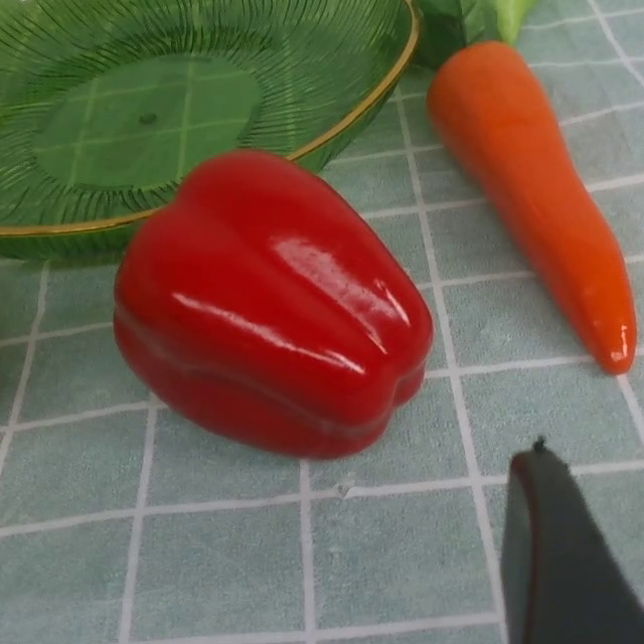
1. quick depth q: does the plate near (182, 41) need to go farther from the cam or closer to the cam to get to the pepper?
A: closer B: farther
A
2. The direction from the plate near (182, 41) to the pepper in the image: down or up?
A: up B: down
B
3. I need to know whether the pepper is too wide for fingers that open to 0.04 meters. Is it?
A: No B: Yes
B
4. With the wrist camera held in place, toward which side should the plate near (182, 41) be moved to centre it horizontally in the image?
A: left B: right
B
